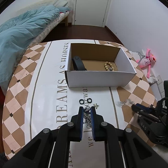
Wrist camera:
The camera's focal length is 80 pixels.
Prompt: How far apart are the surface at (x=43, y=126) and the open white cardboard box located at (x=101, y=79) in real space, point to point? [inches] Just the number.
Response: 7.3

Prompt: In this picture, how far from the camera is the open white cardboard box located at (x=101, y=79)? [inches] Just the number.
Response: 7.5

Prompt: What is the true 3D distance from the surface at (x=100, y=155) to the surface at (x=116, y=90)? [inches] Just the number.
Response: 7.3

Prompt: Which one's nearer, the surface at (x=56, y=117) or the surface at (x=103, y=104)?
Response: surface at (x=56, y=117)

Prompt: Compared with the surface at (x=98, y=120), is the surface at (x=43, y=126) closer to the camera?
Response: no

